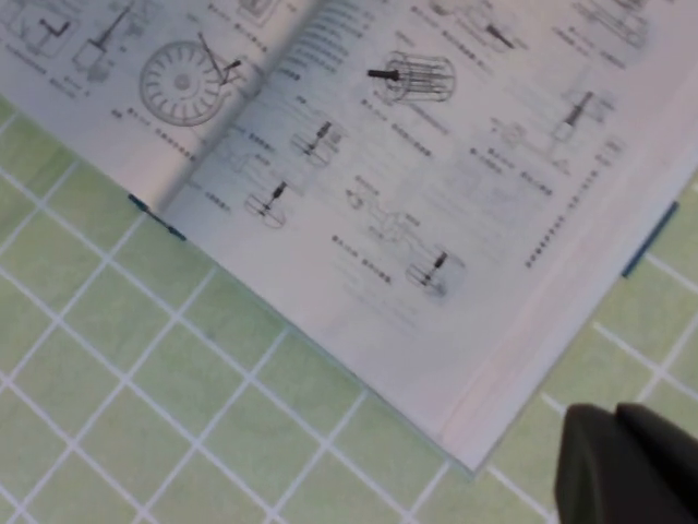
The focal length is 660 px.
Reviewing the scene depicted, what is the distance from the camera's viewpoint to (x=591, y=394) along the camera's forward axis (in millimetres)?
308

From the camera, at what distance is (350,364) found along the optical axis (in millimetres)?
315

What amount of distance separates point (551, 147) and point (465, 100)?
0.157 ft

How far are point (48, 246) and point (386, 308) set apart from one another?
18.3 centimetres

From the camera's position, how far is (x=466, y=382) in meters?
0.313

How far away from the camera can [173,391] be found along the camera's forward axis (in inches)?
13.06

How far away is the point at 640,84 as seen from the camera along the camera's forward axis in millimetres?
324

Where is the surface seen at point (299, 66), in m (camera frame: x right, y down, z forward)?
(-0.023, -0.104, 0.327)

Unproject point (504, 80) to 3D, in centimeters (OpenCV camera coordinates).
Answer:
(7.6, -9.4, 31.9)

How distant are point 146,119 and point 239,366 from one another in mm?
132

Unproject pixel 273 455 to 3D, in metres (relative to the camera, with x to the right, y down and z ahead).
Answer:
(-0.035, 0.087, 0.321)

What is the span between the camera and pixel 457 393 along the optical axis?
0.313 metres

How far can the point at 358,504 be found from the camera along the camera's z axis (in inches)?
12.26

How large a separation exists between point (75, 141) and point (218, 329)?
11.8 cm

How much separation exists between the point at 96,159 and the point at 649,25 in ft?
0.919

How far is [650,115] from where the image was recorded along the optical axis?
0.322 metres

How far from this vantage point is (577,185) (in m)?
0.320

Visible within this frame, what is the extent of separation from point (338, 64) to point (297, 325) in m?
0.127
